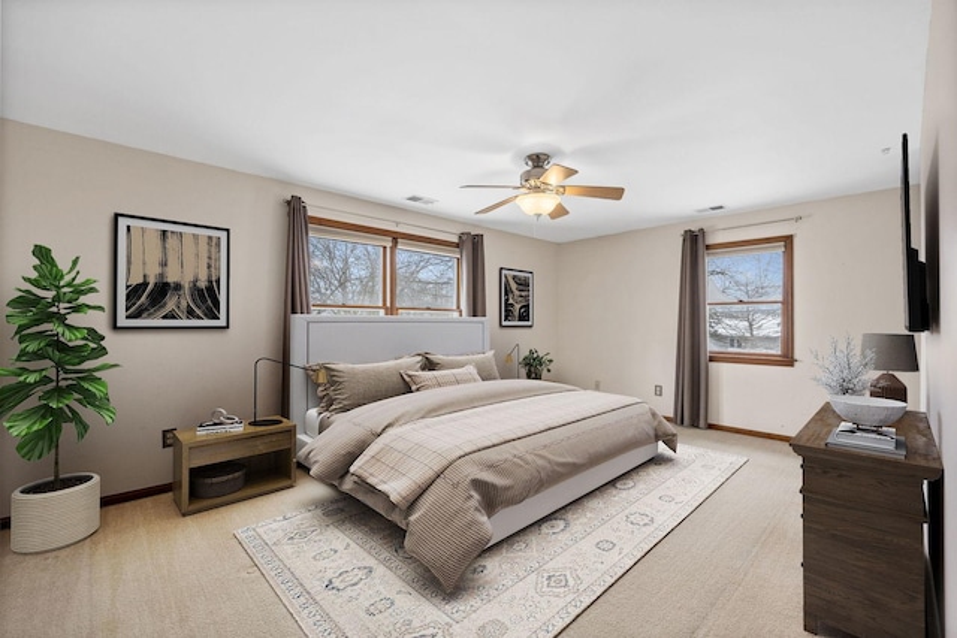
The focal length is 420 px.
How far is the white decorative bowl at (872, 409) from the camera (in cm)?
176.5
